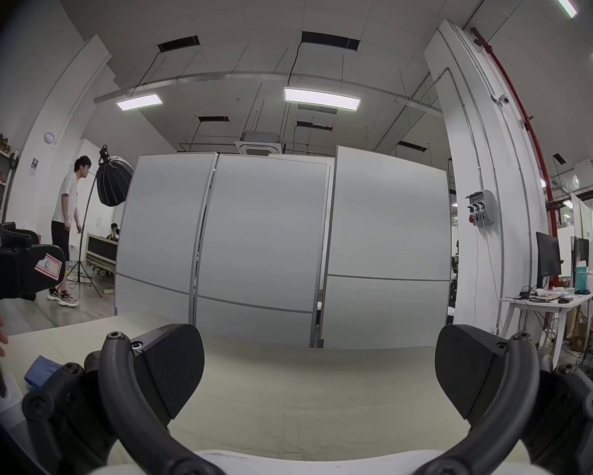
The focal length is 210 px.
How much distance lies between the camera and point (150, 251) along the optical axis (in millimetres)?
1585

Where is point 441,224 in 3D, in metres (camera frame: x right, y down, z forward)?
(1.336, -0.116, 1.618)

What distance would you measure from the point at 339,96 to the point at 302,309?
302.6 cm

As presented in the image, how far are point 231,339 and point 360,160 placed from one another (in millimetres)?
1671

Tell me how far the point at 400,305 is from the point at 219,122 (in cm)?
780.6

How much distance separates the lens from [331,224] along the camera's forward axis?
160.1 centimetres

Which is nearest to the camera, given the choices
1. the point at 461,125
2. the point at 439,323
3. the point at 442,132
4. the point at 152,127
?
the point at 439,323

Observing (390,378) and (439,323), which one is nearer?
(390,378)

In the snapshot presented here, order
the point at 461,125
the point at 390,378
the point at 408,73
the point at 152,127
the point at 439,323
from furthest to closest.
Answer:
the point at 152,127, the point at 408,73, the point at 461,125, the point at 439,323, the point at 390,378

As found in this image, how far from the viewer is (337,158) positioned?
65.74 inches

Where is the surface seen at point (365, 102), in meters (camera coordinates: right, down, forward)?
(1.895, -3.879, 4.961)

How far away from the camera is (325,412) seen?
1.723 feet

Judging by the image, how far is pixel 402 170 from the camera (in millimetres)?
1674

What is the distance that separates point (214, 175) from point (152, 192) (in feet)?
2.155

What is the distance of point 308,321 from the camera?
151.8 cm

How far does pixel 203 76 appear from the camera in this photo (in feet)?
10.570

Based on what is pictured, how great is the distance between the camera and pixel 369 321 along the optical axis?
1496 mm

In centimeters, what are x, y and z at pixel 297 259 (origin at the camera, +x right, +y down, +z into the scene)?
(0.4, 16.3, 158.5)

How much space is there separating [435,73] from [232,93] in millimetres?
5324

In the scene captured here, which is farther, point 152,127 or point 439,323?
point 152,127

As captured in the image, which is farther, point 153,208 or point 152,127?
point 152,127

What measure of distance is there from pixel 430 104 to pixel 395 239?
427.0 cm

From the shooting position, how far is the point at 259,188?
65.20 inches
